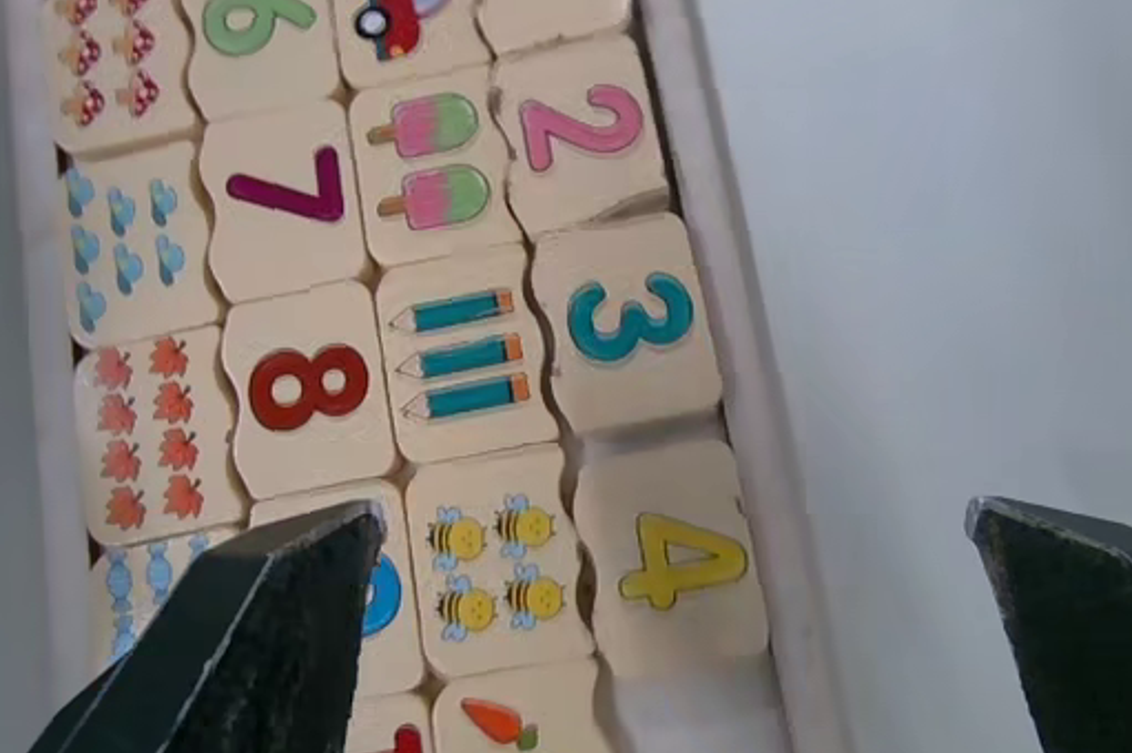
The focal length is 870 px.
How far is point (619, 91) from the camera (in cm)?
15.3
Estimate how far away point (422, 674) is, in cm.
14.1
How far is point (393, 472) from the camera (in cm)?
14.8
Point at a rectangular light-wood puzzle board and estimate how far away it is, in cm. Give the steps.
Pixel: (384, 229)
Edge pixels: (46, 504), (779, 388)
Size in pixels = √((779 − 46)² + (504 − 388)²) = 742 px
Real size ≈ 13.0 cm
Depth = focal length × real size ÷ size in pixels = 870 × 13.0 ÷ 742 = 15.2 cm
